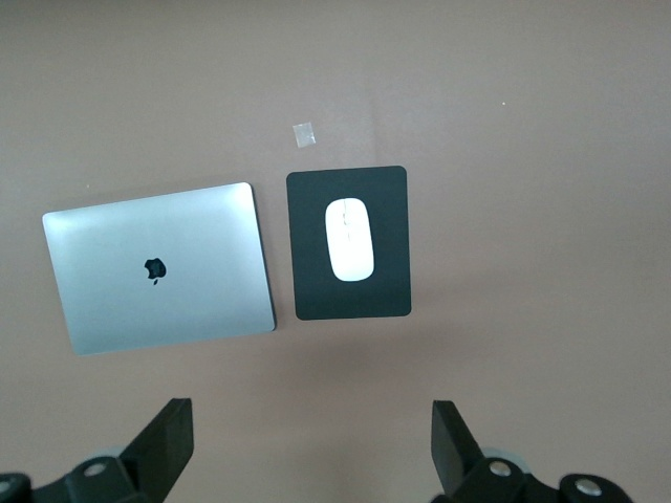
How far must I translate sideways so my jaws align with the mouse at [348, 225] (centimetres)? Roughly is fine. 2 centimetres right.
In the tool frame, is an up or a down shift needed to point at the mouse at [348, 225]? Up.
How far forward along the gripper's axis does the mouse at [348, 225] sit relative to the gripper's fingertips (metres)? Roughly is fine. 0.40 metres.
